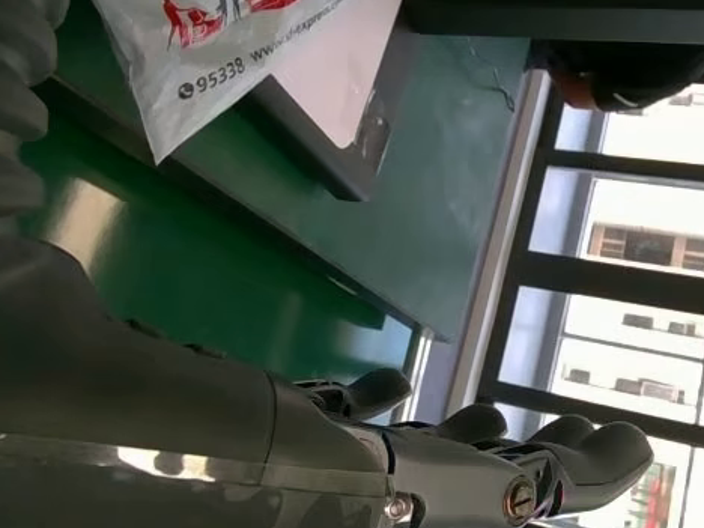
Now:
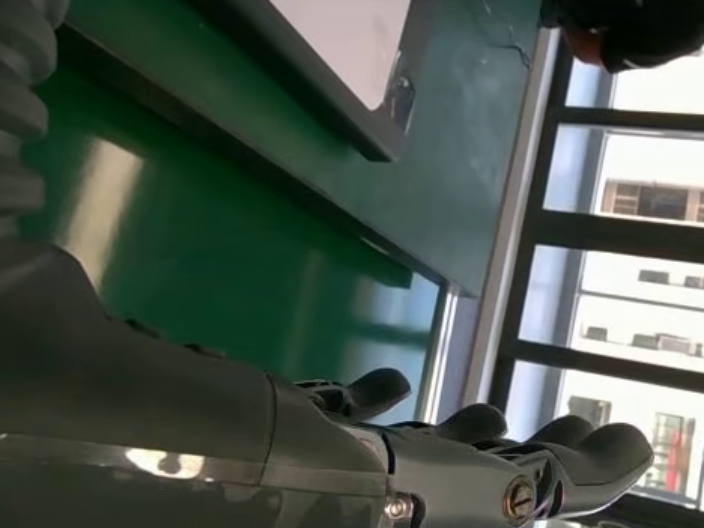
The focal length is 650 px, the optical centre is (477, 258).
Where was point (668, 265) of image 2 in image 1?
[652, 311]
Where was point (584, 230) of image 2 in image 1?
[569, 273]
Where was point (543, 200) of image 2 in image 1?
[529, 242]
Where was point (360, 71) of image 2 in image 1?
[331, 109]
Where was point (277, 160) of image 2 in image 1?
[238, 196]
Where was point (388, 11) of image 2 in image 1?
[365, 48]
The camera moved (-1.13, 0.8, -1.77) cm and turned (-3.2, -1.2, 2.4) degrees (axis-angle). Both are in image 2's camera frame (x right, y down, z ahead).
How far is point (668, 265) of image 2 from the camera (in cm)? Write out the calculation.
Match in image 1: (652, 311)
Lens distortion: small
Corrected for the turn = (652, 311) rotated by (3.2, 1.2, -2.4) degrees = (668, 267)
Disparity in y = 267 - 265 = 2 px, too small to triangulate
Depth ≈ 326.1 cm
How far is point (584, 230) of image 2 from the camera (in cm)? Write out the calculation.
Match in image 1: (569, 273)
Lens distortion: small
Corrected for the turn = (569, 273) rotated by (3.2, 1.2, -2.4) degrees = (583, 233)
Disparity in y = 233 - 230 = 3 px, too small to triangulate
Depth ≈ 341.1 cm
